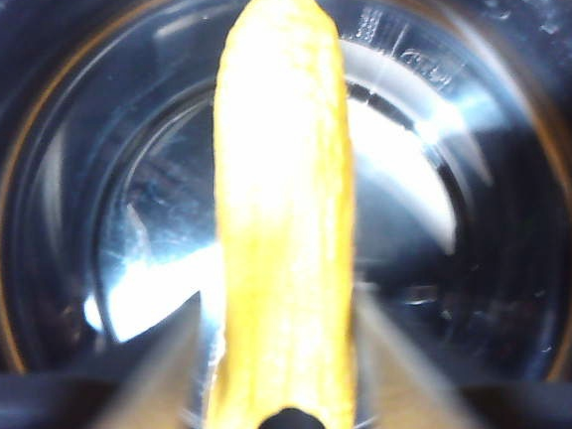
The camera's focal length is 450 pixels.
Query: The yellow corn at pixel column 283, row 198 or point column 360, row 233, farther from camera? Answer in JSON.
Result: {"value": "point column 360, row 233"}
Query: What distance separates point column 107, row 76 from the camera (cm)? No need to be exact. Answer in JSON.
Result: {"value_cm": 14}
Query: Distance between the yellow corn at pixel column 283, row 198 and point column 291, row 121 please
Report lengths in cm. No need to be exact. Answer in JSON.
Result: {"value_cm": 2}
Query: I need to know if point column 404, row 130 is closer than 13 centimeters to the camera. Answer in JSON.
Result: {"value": false}
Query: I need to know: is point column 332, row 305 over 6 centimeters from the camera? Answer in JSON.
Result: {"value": true}
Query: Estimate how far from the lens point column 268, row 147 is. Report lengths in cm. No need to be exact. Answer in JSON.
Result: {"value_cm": 11}
